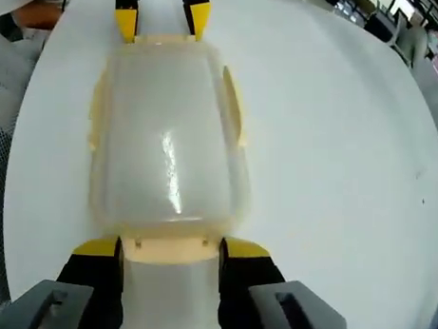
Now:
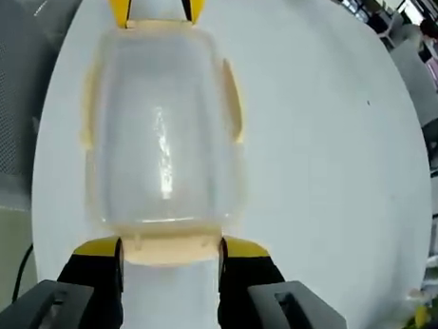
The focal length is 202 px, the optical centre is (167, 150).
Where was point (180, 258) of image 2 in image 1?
moved
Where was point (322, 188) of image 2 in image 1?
out of view
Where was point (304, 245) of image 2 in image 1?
out of view
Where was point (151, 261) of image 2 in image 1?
moved
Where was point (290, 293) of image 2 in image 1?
on the gripper
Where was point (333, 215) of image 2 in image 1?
out of view
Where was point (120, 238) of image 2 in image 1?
on the gripper
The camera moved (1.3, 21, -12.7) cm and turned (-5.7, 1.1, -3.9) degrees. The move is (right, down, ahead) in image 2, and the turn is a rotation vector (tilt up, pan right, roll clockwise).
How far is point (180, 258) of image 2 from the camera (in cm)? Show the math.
Match in image 1: it moved, so can't triangulate
Estimated depth ~ 11.5 cm
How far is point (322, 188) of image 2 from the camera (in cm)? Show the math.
Match in image 1: out of view, so can't triangulate
Estimated depth ~ 20.4 cm
